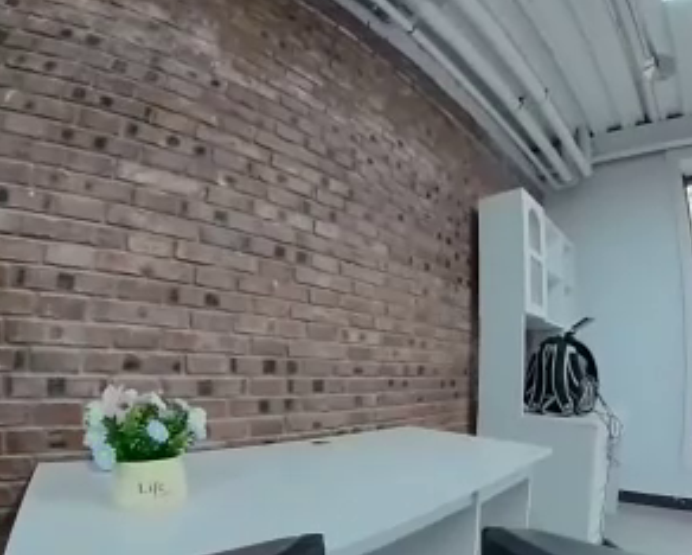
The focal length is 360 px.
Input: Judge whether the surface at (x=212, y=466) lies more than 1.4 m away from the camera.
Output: No
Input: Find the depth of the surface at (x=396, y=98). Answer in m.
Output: Approx. 1.62 m
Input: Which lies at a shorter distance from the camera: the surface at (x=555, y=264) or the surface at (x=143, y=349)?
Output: The surface at (x=143, y=349)
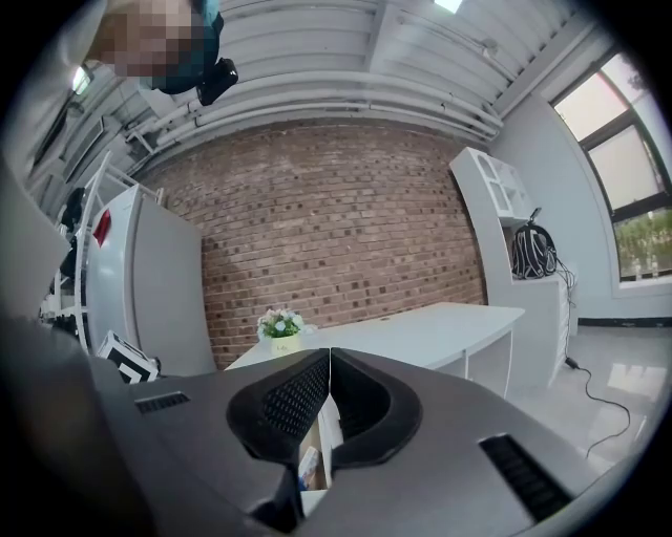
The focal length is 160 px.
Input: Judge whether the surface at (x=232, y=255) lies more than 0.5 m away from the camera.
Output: Yes
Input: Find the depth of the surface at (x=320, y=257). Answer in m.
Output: Approx. 0.98 m
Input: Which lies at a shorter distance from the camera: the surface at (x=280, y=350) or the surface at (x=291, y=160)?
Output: The surface at (x=280, y=350)
